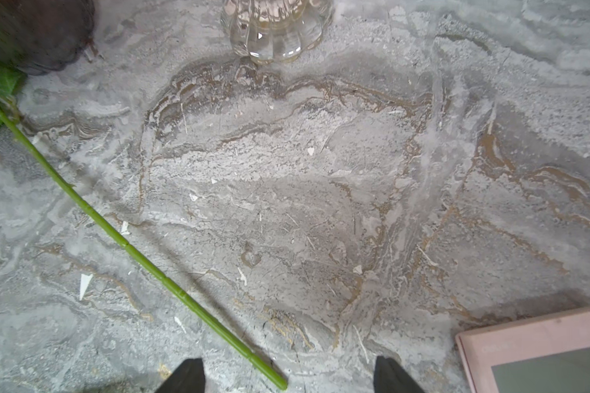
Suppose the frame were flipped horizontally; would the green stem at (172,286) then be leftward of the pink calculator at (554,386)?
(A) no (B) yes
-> A
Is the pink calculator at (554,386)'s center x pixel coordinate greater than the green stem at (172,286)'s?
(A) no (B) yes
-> B
